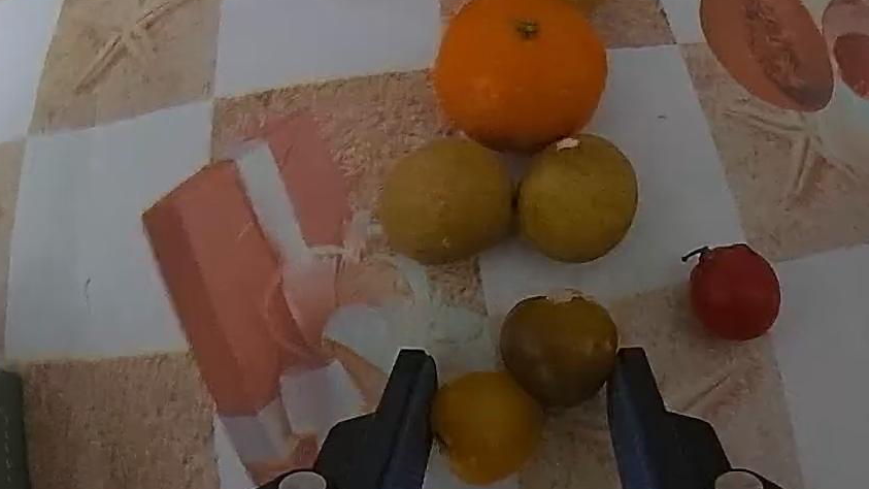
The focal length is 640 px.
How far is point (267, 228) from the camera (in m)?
0.141
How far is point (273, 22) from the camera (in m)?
0.165
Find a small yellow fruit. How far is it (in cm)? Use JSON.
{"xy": [487, 423], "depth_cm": 11.0}
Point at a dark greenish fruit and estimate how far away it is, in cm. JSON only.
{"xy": [557, 348], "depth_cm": 11.4}
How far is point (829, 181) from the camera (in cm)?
15.8
